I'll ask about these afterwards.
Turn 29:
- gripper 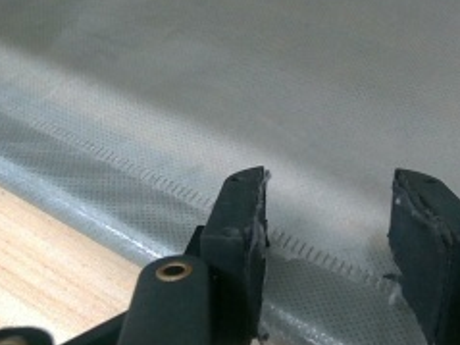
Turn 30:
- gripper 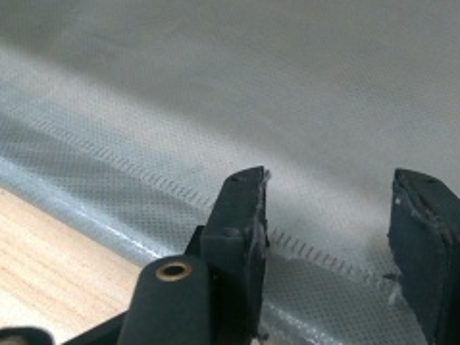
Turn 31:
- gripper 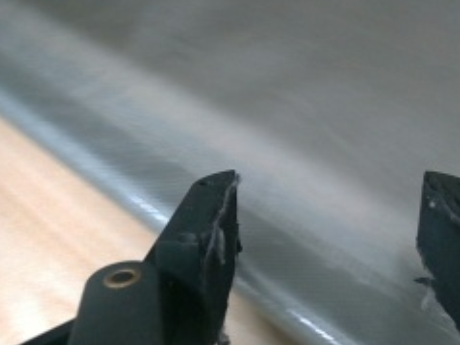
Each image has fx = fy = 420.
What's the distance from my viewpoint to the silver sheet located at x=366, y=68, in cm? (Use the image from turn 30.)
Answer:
13.9
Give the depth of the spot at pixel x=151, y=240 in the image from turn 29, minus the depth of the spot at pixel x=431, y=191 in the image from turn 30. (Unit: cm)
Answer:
2.6
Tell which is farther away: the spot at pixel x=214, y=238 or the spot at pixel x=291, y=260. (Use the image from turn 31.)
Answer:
spot at pixel x=291, y=260
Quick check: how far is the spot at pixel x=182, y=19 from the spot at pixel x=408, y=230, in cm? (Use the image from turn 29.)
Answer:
13.3
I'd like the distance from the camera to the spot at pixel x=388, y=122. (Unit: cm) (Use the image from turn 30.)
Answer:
11.9
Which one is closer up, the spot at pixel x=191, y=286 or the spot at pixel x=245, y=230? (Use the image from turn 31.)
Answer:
spot at pixel x=191, y=286
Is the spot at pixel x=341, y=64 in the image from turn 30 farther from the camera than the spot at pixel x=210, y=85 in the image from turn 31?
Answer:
no
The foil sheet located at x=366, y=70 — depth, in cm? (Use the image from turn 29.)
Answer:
13.8
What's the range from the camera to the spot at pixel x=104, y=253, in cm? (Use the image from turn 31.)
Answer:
13.6
